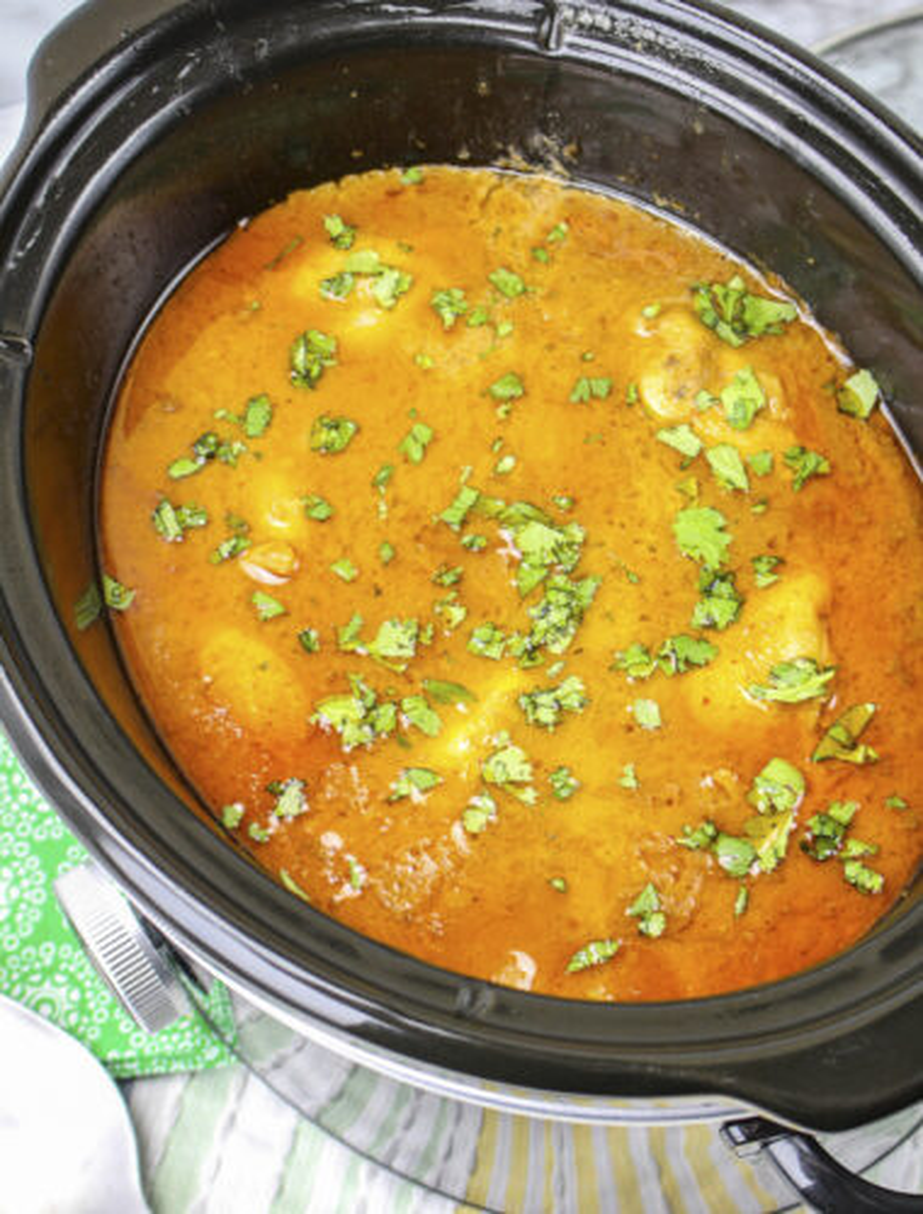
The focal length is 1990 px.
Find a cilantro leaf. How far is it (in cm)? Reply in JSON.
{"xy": [793, 683], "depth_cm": 51.8}
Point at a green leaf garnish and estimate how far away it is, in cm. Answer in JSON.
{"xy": [739, 311], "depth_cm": 57.3}
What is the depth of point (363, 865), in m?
0.494
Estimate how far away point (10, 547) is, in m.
0.458
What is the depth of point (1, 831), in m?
0.565
